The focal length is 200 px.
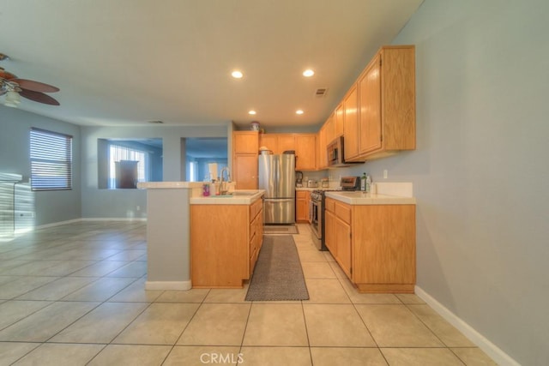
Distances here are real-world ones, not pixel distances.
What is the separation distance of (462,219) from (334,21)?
2.00 m

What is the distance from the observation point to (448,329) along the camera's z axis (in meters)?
1.40

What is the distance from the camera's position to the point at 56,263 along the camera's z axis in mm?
2566

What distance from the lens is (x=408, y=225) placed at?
1848mm

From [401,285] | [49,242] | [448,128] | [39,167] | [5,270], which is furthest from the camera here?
[39,167]

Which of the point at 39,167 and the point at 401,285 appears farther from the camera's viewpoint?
the point at 39,167

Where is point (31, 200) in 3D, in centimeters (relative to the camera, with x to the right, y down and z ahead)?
(-525, 37, 427)

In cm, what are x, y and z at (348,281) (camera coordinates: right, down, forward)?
(79, 105, 210)

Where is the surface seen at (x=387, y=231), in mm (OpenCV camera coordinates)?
(1061, 452, 1859)

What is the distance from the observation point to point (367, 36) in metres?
2.08

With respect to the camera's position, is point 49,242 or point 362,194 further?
point 49,242

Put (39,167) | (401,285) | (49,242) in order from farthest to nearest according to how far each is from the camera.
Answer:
(39,167) > (49,242) > (401,285)

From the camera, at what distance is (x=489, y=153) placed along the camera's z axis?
1.19m

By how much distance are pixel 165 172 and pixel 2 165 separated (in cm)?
281

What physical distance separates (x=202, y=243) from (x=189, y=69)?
89.8 inches

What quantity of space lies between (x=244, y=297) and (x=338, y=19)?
107 inches

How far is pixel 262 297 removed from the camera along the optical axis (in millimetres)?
1814

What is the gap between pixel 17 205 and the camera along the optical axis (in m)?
4.07

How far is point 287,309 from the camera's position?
5.35ft

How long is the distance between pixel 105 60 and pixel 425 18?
3.52 m

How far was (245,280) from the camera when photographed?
2111 mm

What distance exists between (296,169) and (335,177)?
113 centimetres

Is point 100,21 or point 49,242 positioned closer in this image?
point 100,21
